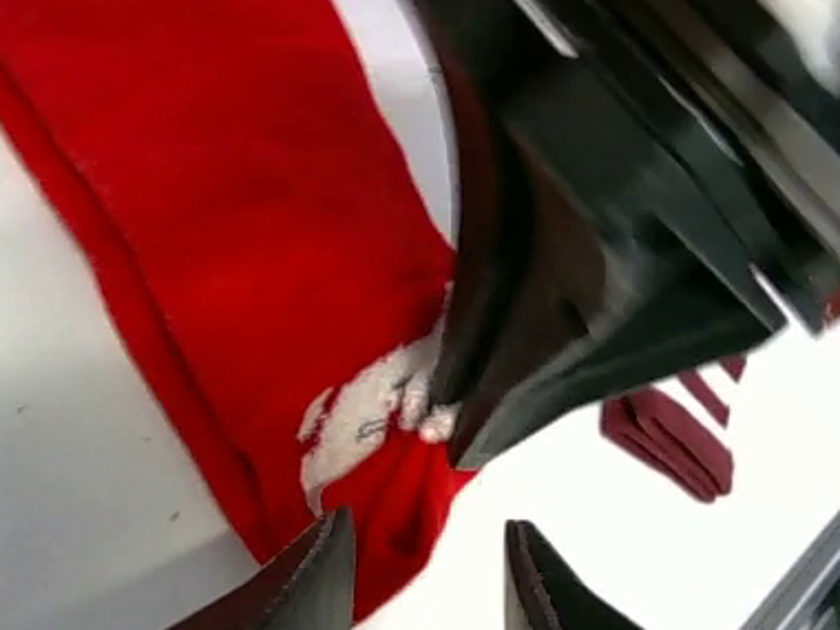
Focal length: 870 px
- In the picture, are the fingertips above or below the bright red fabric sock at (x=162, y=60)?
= below
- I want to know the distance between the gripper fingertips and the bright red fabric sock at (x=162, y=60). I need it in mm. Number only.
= 107
